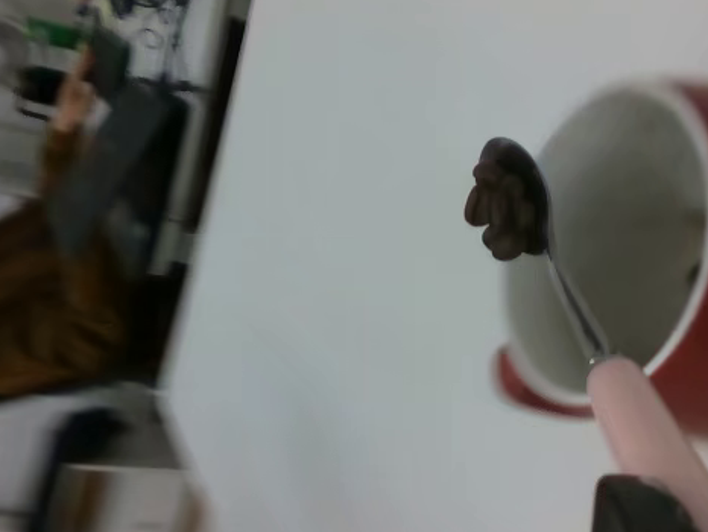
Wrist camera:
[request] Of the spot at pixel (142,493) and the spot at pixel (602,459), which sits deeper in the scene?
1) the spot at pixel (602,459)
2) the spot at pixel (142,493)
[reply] 2
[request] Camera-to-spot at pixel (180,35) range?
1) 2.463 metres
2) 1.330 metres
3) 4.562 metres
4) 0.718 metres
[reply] 2
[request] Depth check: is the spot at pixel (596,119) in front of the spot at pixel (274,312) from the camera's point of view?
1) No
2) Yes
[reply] 2
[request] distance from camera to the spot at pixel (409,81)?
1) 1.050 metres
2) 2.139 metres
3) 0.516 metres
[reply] 3
